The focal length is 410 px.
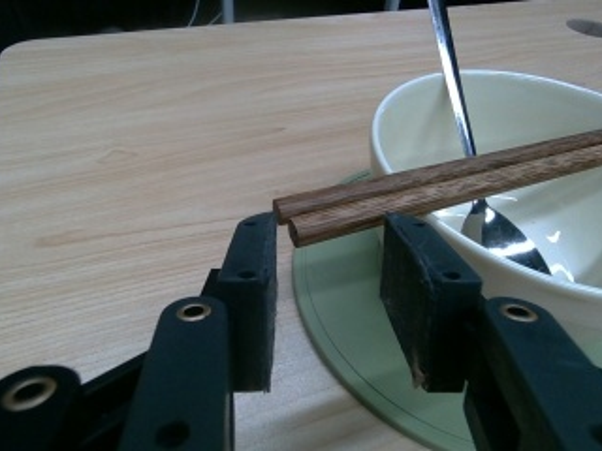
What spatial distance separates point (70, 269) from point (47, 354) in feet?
0.131

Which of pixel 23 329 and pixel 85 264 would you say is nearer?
pixel 23 329

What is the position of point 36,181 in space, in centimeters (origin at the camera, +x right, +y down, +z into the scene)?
(-14.1, -2.4, 21.2)

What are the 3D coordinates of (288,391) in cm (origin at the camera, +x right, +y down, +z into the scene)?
(-0.5, 6.1, 14.8)

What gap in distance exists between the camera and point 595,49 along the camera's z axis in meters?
0.393

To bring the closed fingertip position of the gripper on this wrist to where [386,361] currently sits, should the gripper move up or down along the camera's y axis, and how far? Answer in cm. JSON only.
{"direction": "down", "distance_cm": 4.4}

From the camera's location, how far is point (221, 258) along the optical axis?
188 mm

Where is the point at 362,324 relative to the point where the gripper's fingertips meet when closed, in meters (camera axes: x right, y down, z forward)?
(0.018, 0.032, 0.052)

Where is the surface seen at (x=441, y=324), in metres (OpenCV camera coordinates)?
(0.025, 0.018, 0.075)

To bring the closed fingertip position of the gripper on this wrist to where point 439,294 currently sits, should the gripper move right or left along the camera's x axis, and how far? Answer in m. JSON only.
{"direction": "right", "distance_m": 0.018}

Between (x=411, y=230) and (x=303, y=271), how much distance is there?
0.096 metres

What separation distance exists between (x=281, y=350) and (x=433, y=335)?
94 millimetres

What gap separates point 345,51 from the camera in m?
0.351

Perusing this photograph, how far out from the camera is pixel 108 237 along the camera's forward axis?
0.624ft

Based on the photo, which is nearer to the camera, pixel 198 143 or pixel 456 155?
pixel 456 155

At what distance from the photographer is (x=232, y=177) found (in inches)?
8.93

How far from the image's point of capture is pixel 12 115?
0.250 m

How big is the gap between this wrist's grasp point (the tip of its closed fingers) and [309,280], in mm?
66

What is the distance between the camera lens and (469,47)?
14.77 inches

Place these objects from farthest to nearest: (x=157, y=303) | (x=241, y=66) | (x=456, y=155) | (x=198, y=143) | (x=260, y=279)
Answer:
(x=241, y=66)
(x=198, y=143)
(x=456, y=155)
(x=157, y=303)
(x=260, y=279)

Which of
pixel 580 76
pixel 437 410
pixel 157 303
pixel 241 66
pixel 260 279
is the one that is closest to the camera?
pixel 260 279

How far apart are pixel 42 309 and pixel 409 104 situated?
173mm

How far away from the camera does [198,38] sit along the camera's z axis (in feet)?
1.139

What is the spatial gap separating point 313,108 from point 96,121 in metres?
0.142

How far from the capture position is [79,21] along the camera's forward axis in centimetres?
140.6

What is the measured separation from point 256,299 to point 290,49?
31.6 cm

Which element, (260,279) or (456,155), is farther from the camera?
(456,155)
